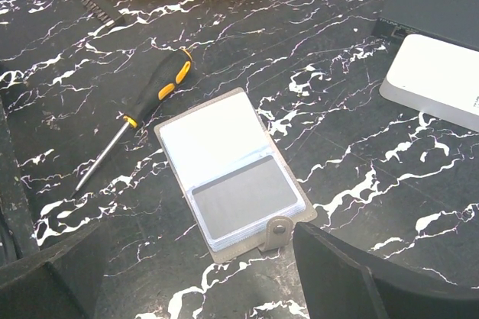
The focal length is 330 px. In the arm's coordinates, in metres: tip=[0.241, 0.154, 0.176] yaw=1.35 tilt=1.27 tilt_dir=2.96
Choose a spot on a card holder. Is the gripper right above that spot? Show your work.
Card holder: pixel (228, 172)
Where the gripper would land: (223, 276)
Gap right in the picture ≈ 0.009 m
Gap up in the picture ≈ 0.096 m
Picture right, in the arm's axes = (cos(yaw), sin(yaw)) = (cos(1.35), sin(1.35)) = (0.219, 0.976)
Picture up, in the arm's axes = (-sin(yaw), cos(yaw)) = (-0.976, 0.219)
Move = gap right × picture right + gap up × picture up = 0.009 × (0.219, 0.976) + 0.096 × (-0.976, 0.219) = (-0.092, 0.030) m
Target = tip + move = (0.241, 0.154) + (-0.092, 0.030) = (0.149, 0.184) m
Length of the move = √((-0.092)² + 0.030²) = 0.097 m
Lined up (within 0.02 m)? 0.097 ≥ 0.02, so no
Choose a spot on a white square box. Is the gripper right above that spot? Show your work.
White square box: pixel (450, 81)
Where the gripper would land: (223, 276)
Gap right in the picture ≈ 0.224 m
Gap up in the picture ≈ 0.172 m
Picture right, in the arm's axes = (cos(yaw), sin(yaw)) = (cos(1.35), sin(1.35)) = (0.219, 0.976)
Picture up, in the arm's axes = (-sin(yaw), cos(yaw)) = (-0.976, 0.219)
Move = gap right × picture right + gap up × picture up = 0.224 × (0.219, 0.976) + 0.172 × (-0.976, 0.219) = (-0.119, 0.256) m
Target = tip + move = (0.241, 0.154) + (-0.119, 0.256) = (0.122, 0.410) m
Length of the move = √((-0.119)² + 0.256²) = 0.282 m
Lined up (within 0.02 m)? 0.282 ≥ 0.02, so no
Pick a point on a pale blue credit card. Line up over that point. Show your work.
Pale blue credit card: pixel (213, 141)
Where the gripper would land: (223, 276)
Gap right in the picture ≈ -0.005 m
Gap up in the picture ≈ 0.127 m
Picture right, in the arm's axes = (cos(yaw), sin(yaw)) = (cos(1.35), sin(1.35)) = (0.219, 0.976)
Picture up, in the arm's axes = (-sin(yaw), cos(yaw)) = (-0.976, 0.219)
Move = gap right × picture right + gap up × picture up = -0.005 × (0.219, 0.976) + 0.127 × (-0.976, 0.219) = (-0.125, 0.023) m
Target = tip + move = (0.241, 0.154) + (-0.125, 0.023) = (0.116, 0.177) m
Length of the move = √((-0.125)² + 0.023²) = 0.127 m
Lined up before the move (within 0.02 m)? 0.127 ≥ 0.02, so no
